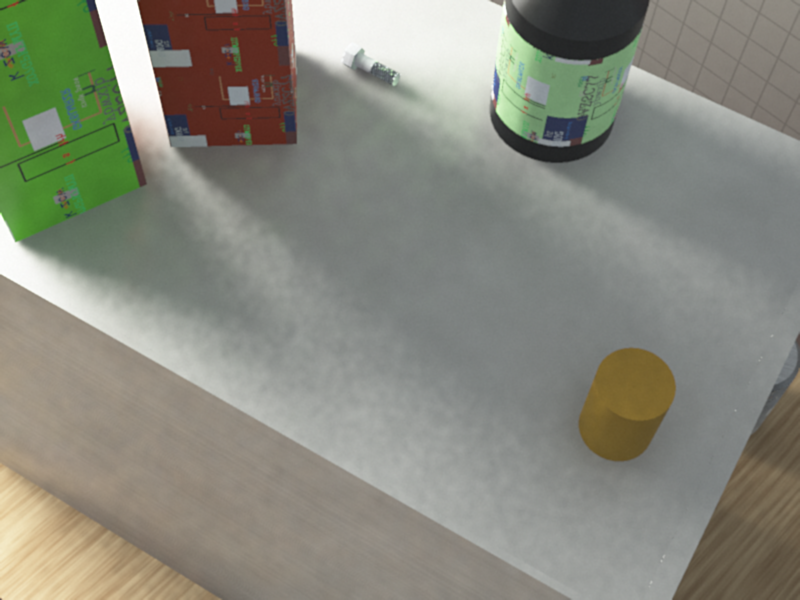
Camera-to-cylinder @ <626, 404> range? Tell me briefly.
Roughly 51.4 centimeters.
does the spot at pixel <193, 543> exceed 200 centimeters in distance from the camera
No
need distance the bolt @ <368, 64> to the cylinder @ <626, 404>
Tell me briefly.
Roughly 25.1 centimeters in a straight line.
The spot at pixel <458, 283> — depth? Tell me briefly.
Roughly 59.7 centimeters.
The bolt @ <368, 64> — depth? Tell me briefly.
Estimated at 65.3 centimeters.
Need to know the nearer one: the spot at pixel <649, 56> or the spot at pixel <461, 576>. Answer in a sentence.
The spot at pixel <461, 576> is closest.
